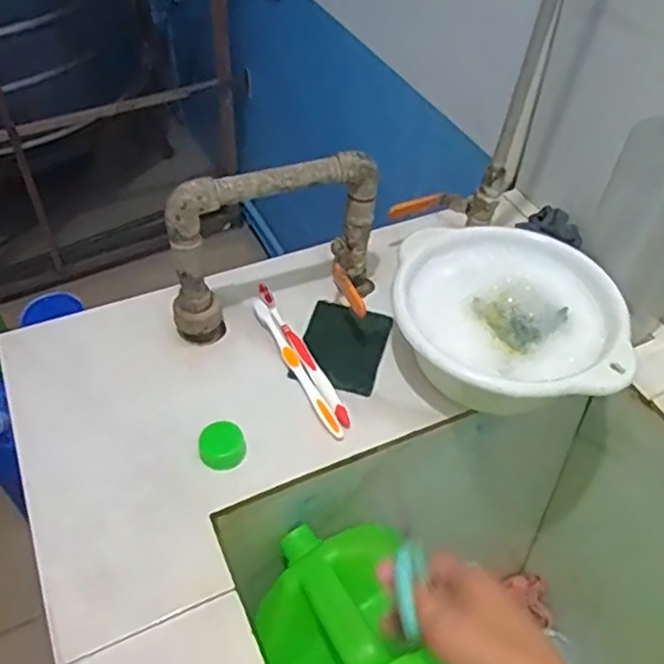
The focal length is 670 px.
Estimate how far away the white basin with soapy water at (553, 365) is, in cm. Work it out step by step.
Endpoints: (395, 319), (630, 319)
Actual size ~ 21.8 cm
Size in the image = 630 - 395 = 235 px
Distance = focal length * actual size / size in the image = 670 * 21.8 / 235 = 62.2 cm
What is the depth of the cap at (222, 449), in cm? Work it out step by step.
Endpoints: (222, 420), (222, 471)
Actual size ~ 4.3 cm
Size in the image = 471 - 420 = 51 px
Distance = focal length * actual size / size in the image = 670 * 4.3 / 51 = 56.5 cm
